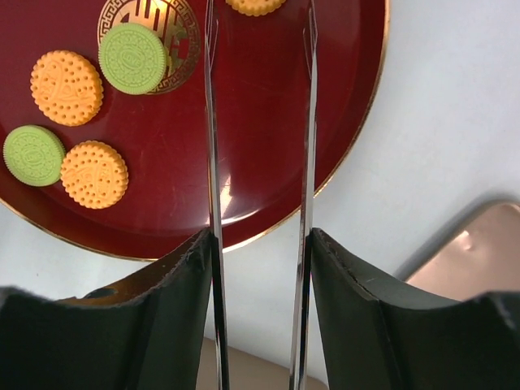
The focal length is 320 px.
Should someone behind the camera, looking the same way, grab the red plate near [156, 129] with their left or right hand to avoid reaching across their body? left
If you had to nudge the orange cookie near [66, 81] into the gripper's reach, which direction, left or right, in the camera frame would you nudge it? right
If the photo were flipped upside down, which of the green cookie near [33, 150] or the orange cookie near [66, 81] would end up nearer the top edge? the green cookie
